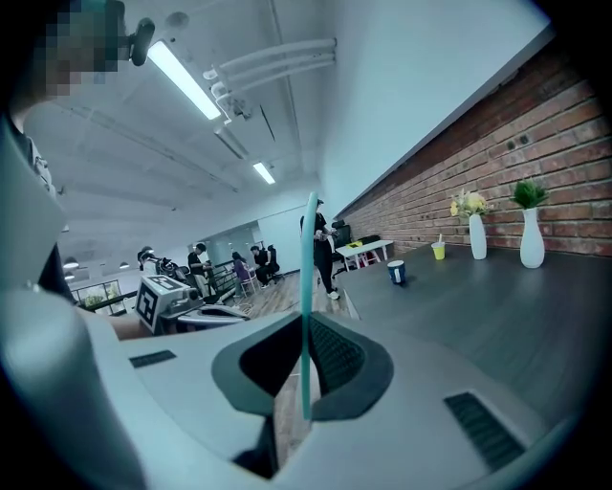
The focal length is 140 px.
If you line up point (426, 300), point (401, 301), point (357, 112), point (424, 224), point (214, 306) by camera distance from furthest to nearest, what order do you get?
point (357, 112) > point (424, 224) > point (401, 301) > point (426, 300) > point (214, 306)

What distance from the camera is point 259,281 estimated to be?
421.1cm

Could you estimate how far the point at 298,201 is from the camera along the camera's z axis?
482.7 centimetres

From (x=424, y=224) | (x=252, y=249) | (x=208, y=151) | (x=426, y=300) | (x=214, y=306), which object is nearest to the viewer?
(x=214, y=306)

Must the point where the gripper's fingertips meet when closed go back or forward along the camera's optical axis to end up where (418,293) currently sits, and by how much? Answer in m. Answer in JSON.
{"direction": "forward", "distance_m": 0.345}

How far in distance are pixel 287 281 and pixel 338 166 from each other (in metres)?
3.303

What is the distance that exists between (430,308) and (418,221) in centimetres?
98.8

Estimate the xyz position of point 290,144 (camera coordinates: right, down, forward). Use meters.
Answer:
(-0.379, -2.304, 2.983)

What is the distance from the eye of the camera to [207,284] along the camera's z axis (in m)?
2.856

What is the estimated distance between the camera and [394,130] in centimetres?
78.0

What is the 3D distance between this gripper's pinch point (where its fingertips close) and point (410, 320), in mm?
434

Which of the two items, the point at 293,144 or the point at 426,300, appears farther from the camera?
the point at 293,144

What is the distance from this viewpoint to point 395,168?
3.498 feet

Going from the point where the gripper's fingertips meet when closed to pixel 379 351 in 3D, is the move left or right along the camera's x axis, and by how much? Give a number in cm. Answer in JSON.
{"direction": "right", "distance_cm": 4.1}

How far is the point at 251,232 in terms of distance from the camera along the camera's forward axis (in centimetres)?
510.1

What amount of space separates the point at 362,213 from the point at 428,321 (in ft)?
7.290

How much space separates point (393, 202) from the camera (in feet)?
4.436

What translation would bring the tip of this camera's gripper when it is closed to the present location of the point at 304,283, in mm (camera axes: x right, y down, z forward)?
(6, -23, -5)

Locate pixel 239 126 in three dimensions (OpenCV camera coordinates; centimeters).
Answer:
(-95.8, -165.9, 163.1)

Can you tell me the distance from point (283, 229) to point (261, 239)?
3.076ft

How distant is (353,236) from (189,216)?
588.2 centimetres

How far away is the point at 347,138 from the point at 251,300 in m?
3.689

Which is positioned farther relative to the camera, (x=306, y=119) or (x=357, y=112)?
(x=306, y=119)

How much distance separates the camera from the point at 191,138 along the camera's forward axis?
77.12 inches

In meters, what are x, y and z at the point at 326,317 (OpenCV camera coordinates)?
(0.014, 0.052, 0.094)

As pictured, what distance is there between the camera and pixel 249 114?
1.500 meters

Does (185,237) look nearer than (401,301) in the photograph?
No
